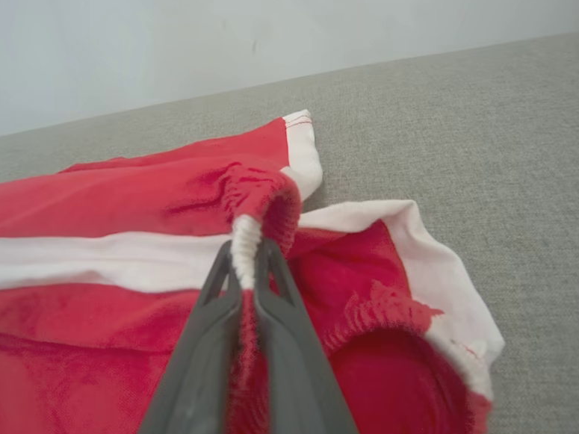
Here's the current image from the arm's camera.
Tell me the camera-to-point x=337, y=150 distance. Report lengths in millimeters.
238
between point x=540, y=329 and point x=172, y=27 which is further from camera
point x=172, y=27
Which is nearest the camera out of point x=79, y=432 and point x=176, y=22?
point x=79, y=432
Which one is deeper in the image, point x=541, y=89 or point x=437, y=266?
point x=541, y=89
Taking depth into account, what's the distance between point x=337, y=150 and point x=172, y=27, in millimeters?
442
